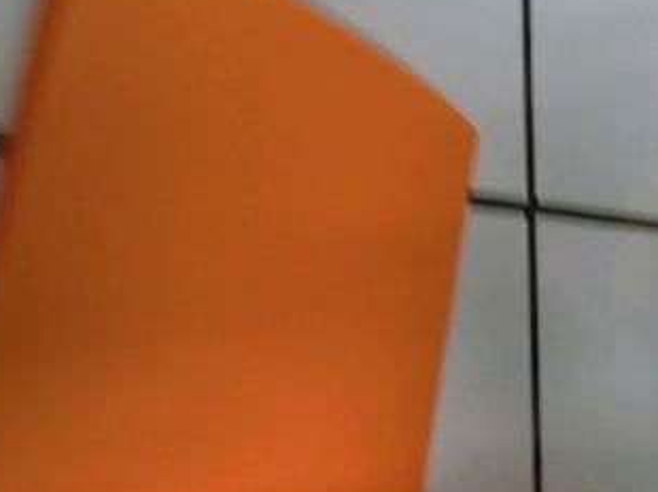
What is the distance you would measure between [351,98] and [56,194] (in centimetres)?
6.4

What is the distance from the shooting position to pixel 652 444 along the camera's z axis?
233mm

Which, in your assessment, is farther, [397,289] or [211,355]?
[397,289]

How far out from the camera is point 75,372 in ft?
0.432

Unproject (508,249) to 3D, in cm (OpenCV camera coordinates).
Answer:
(4.3, 0.1, 19.9)

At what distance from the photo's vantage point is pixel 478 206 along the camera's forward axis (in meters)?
0.193

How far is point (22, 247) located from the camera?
0.129m

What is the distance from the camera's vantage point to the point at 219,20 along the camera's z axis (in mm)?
155

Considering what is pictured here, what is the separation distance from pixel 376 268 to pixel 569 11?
99 mm

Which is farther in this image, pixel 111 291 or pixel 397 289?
pixel 397 289

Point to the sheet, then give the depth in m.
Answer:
(223, 323), 0.149 m

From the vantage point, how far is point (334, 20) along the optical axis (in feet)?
0.563

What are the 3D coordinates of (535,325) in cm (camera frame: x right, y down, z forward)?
(5.1, 2.0, 20.3)

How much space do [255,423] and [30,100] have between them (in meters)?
0.064

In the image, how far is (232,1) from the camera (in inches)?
6.17

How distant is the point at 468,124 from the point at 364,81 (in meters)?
0.031

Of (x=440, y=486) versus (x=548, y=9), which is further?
(x=548, y=9)

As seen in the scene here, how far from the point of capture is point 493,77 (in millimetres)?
200
